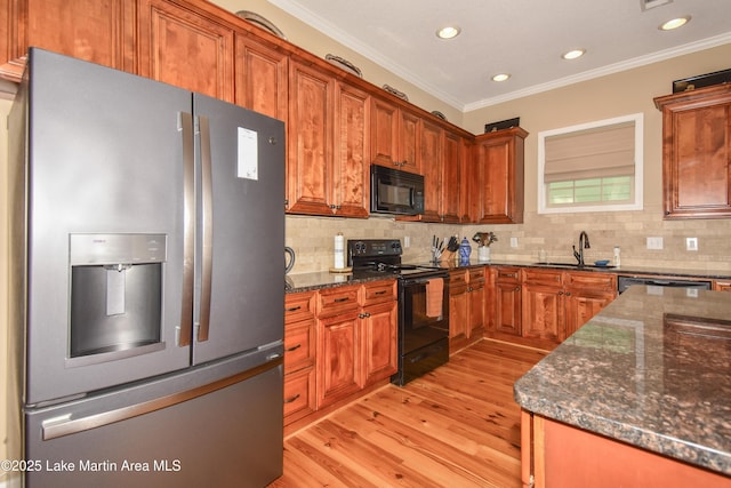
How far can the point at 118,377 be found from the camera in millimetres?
1218

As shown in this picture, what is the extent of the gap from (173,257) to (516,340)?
361 cm

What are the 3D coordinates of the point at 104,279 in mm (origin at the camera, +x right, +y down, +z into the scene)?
(-916, 124, 1242)

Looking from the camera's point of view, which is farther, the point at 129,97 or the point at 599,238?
the point at 599,238

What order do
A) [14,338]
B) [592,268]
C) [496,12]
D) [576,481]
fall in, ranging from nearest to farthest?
1. [576,481]
2. [14,338]
3. [496,12]
4. [592,268]

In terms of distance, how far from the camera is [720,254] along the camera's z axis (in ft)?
10.5

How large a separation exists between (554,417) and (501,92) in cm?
457

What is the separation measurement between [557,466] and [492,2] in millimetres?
3090

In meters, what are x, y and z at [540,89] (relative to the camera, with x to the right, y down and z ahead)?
(2.07, -1.82, 4.18)

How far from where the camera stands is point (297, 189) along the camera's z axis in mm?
2426

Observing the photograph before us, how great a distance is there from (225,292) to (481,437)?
172cm

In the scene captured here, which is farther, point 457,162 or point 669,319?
point 457,162

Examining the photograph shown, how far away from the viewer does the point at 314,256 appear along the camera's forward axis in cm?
297

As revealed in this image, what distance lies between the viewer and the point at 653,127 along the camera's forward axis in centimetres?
352

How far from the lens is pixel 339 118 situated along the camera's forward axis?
8.97 ft

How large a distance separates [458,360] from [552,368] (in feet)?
9.34

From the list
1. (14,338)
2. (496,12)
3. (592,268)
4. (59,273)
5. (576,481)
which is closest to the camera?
(576,481)

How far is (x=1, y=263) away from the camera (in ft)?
5.19

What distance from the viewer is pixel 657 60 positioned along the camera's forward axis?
137 inches

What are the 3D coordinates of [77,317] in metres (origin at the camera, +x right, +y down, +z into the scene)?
(-0.96, 0.24, 1.18)

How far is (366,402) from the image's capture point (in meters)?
2.56

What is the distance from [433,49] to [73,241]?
332 centimetres
